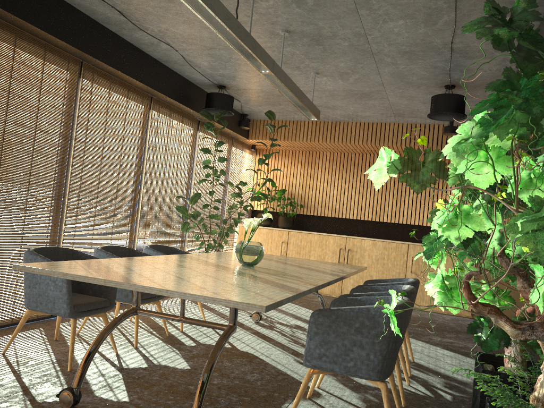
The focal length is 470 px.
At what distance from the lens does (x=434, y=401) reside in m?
4.03

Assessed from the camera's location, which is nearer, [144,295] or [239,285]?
[239,285]

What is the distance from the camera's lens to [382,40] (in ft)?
17.0

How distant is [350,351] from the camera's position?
313 centimetres

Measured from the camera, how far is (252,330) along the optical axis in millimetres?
5940

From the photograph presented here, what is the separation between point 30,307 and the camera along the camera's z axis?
13.3 ft

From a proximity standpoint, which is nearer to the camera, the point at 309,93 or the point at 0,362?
the point at 0,362

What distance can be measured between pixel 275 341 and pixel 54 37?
162 inches

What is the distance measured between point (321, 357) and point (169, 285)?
3.74ft

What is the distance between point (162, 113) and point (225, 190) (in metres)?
2.80

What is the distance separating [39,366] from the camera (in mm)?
3906

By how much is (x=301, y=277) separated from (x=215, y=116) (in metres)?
4.16

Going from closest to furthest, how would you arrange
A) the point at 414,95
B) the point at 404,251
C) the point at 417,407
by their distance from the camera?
1. the point at 417,407
2. the point at 414,95
3. the point at 404,251

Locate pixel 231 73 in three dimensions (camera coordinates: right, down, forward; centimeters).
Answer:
(-60, -191, 691)

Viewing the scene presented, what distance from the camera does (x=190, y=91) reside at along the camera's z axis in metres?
7.55

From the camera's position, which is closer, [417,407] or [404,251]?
[417,407]

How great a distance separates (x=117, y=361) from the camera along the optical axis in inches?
166

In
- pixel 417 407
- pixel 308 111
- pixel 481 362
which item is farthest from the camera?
pixel 308 111

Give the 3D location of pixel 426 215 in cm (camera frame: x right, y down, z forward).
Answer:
(319, 23, 969)

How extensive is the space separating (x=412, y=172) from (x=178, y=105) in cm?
700

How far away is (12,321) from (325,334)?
3.62m

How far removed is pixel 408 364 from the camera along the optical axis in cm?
472

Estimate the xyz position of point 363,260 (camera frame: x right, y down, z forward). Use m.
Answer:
(1.83, 1.12, 9.45)
